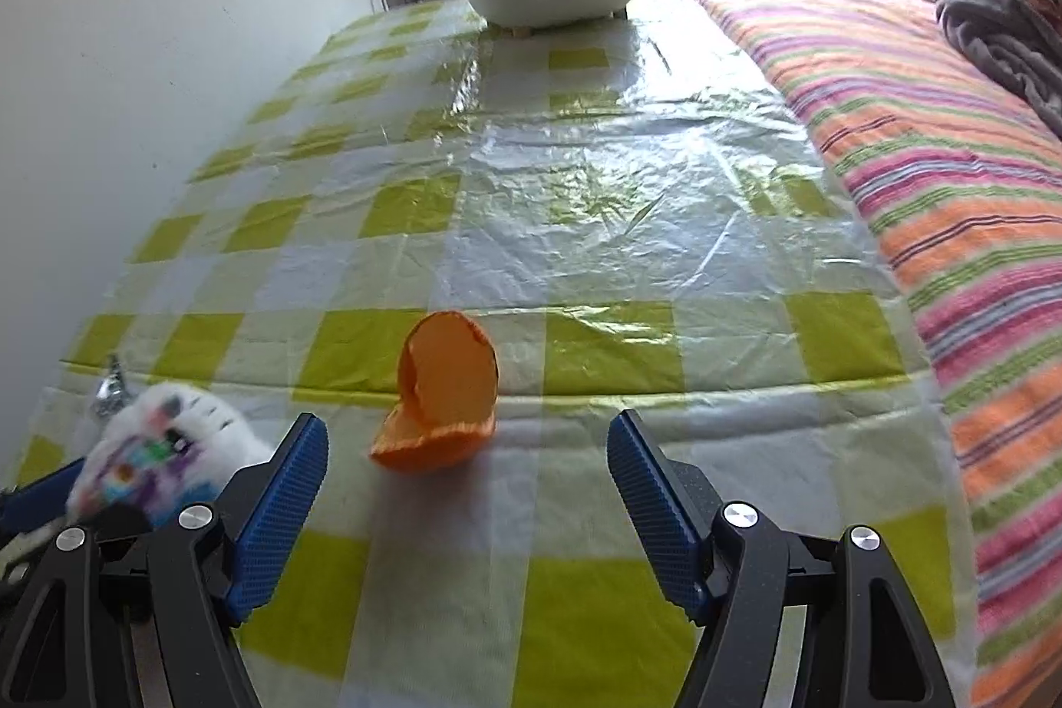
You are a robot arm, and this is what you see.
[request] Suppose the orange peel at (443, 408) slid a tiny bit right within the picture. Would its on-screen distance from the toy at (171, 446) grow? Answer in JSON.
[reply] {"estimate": "yes"}
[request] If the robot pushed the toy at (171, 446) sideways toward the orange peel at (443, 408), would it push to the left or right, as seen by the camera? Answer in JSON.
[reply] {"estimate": "right"}
